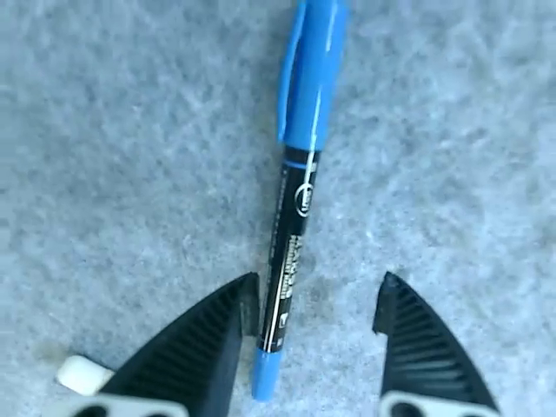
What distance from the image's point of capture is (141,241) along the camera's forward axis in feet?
0.449

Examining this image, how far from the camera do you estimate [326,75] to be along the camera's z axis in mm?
110

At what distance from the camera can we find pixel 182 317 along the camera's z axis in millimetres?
102

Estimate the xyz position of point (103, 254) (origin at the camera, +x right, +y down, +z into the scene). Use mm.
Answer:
(-65, 16, 138)

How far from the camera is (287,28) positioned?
0.112 m

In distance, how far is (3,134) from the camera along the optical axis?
123 mm

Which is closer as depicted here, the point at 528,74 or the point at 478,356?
the point at 528,74

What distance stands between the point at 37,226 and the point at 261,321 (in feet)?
0.275

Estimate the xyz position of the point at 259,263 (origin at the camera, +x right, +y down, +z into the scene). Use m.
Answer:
(-0.011, 0.020, 0.140)

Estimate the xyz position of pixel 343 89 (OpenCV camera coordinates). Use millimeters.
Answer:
(16, -35, 116)

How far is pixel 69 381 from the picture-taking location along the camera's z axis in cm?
14.9

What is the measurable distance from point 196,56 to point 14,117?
0.060m

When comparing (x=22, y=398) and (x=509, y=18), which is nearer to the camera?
(x=509, y=18)

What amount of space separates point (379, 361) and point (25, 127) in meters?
0.149

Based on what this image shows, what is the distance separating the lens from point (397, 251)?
0.137 m

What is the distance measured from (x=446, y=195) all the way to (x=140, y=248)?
0.106 m

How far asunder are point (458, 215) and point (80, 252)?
13.1 cm

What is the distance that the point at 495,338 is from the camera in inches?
5.98

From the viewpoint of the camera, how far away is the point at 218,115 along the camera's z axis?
121 mm

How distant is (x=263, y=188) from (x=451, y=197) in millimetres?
62
